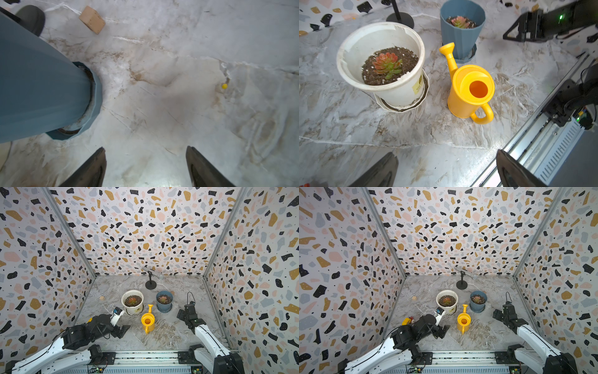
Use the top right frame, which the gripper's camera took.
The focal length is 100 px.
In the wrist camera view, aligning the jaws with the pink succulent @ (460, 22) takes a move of four centimetres to the right and fourteen centimetres up.
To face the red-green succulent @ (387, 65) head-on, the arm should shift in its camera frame up.
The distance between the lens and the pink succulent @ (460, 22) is thirty-two centimetres.
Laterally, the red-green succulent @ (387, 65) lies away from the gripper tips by thirteen centimetres to the left.
